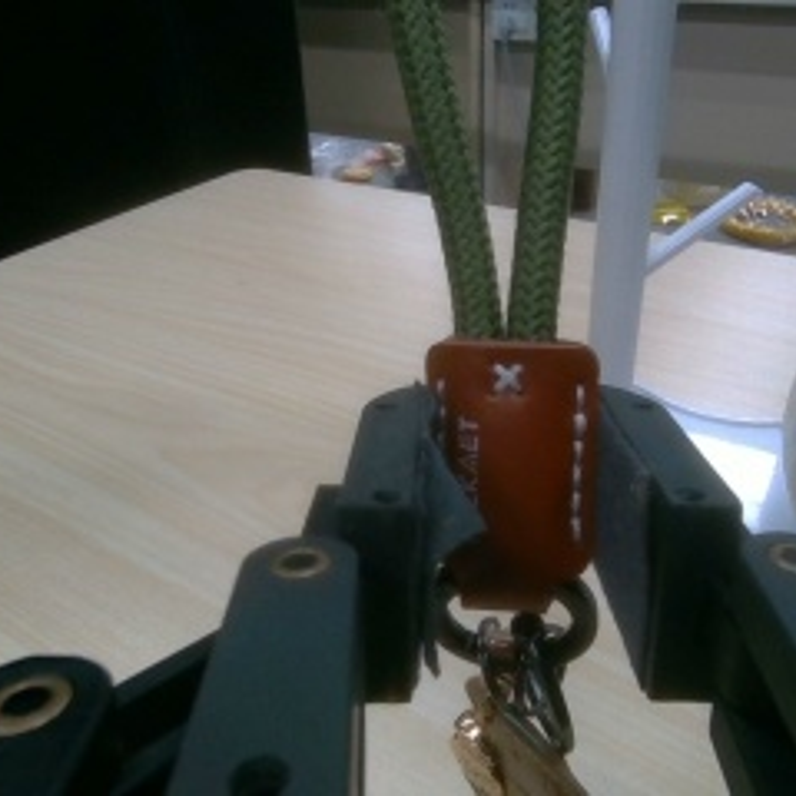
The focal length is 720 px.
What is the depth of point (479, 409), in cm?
8.3
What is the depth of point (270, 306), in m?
0.440
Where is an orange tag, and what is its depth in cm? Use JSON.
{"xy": [515, 389], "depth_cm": 8.3}
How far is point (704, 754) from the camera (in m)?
0.201
